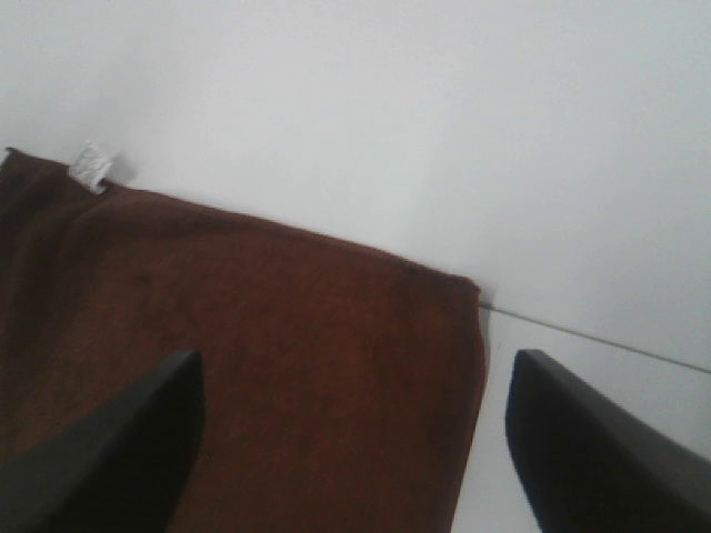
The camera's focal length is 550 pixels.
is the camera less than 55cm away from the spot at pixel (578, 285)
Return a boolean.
True
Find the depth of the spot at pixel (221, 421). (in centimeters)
The depth is 29.3cm.
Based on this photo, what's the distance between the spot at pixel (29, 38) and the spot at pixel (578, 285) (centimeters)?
Straight line: 45.0cm.
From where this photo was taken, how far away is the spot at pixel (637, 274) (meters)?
0.301m, roughly.
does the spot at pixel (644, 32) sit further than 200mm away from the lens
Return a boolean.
True
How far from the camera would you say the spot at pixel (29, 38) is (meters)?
About 0.449m from the camera.
